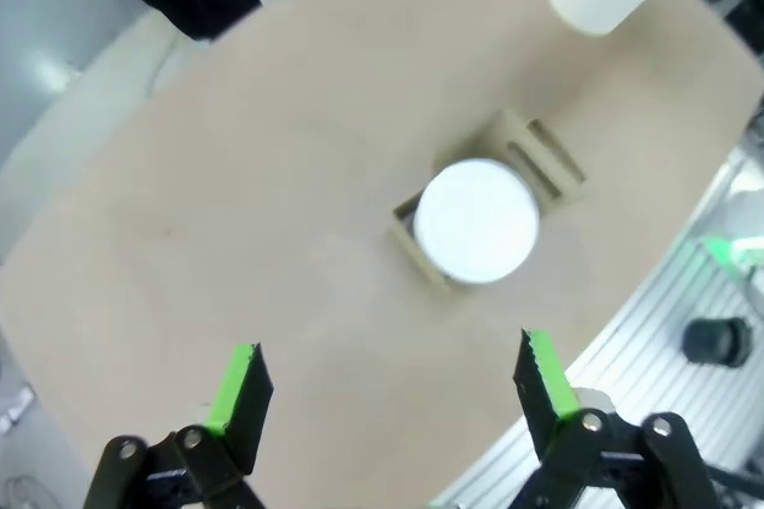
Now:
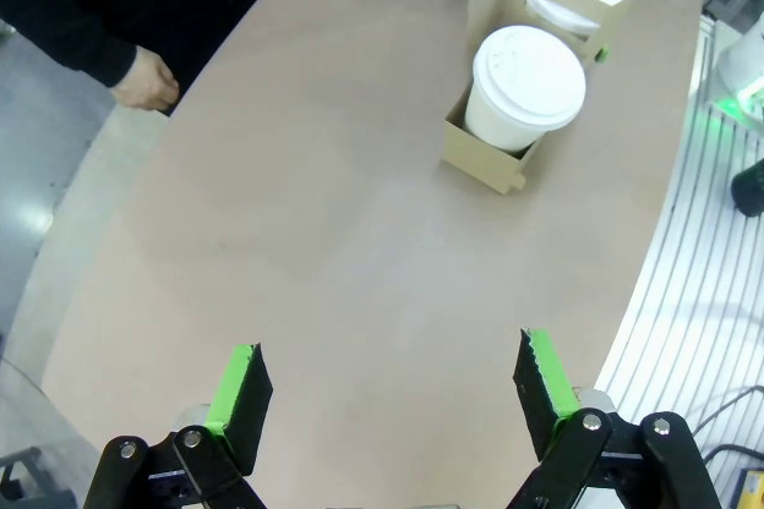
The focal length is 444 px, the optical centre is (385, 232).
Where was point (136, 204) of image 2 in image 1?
[111, 159]
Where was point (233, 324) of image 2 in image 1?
[161, 306]
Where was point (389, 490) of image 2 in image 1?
hidden
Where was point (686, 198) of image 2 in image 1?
[635, 323]
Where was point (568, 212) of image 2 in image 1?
[496, 318]
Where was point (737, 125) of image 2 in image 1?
[719, 270]
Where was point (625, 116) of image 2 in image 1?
[596, 243]
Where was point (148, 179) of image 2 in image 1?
[129, 138]
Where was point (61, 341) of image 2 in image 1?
[15, 259]
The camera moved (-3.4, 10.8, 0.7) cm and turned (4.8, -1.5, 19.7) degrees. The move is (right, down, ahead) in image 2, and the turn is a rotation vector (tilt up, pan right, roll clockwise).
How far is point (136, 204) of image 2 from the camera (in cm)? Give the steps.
Match in image 1: (111, 159)
Lens distortion: too large to triangulate
Depth ≈ 51.7 cm
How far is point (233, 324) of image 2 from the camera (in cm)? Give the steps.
Match in image 1: (161, 306)
Lens distortion: too large to triangulate
Depth ≈ 46.8 cm
